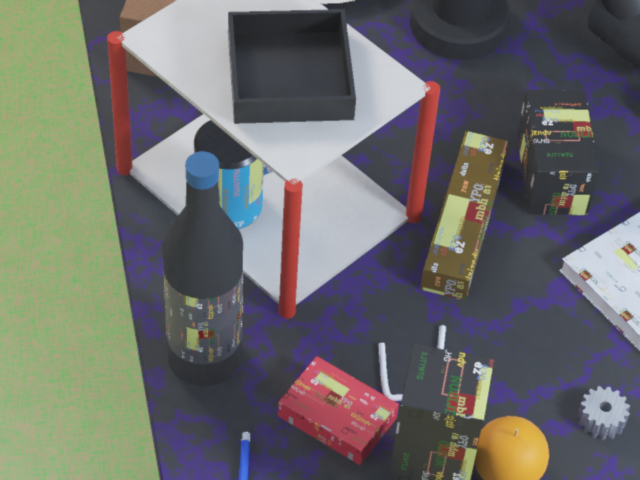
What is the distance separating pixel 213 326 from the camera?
65.49 inches

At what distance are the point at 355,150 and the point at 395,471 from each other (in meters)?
0.473

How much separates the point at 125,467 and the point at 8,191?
1.865ft

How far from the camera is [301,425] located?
1.709 metres

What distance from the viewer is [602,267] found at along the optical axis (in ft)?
6.017

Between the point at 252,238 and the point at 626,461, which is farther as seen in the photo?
the point at 252,238

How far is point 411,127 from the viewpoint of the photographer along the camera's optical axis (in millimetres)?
1975

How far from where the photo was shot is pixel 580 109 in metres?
1.903

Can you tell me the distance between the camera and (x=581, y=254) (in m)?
1.844

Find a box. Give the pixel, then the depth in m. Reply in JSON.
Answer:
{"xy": [464, 216], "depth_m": 1.849}

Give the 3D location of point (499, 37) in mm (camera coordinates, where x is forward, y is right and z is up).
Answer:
(2040, 213, 240)

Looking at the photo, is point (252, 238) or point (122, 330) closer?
point (252, 238)

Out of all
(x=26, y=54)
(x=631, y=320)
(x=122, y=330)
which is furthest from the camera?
(x=26, y=54)

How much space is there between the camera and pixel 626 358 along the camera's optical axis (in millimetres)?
1789

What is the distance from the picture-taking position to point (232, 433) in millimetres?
1711

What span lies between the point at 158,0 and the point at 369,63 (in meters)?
0.329

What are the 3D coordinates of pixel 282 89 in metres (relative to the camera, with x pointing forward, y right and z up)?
(1.716, -0.037, 0.150)

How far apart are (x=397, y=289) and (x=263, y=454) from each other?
24.9cm
